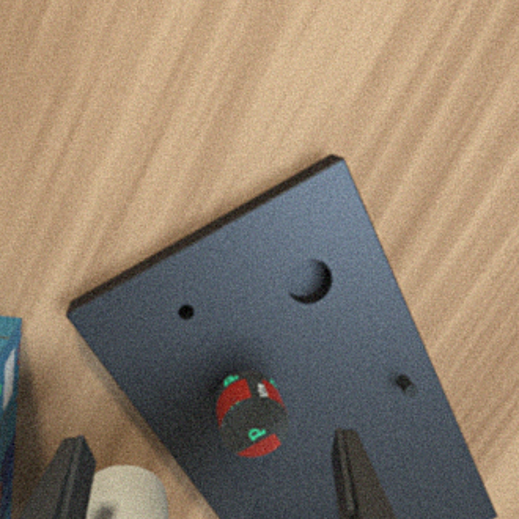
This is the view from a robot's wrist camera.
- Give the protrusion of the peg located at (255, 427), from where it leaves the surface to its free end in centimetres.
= 1.6
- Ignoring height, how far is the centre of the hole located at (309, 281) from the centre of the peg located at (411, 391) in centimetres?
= 5.1
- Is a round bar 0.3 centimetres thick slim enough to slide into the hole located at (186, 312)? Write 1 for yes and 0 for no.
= 1
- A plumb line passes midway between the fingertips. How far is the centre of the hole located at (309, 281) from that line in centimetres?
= 4.5
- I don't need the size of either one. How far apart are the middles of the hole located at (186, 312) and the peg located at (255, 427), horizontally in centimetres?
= 3.7
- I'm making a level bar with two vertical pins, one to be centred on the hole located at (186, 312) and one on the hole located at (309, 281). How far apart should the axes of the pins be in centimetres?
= 3.8
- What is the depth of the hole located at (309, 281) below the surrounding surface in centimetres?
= 0.8
